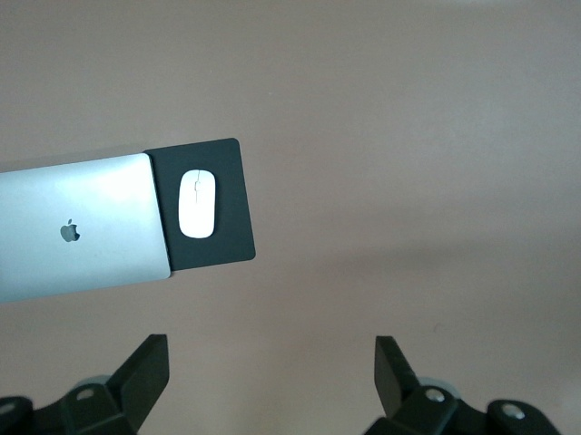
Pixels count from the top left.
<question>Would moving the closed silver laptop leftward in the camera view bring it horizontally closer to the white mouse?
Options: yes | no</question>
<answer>no</answer>
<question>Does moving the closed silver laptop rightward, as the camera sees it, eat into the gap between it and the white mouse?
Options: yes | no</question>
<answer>yes</answer>
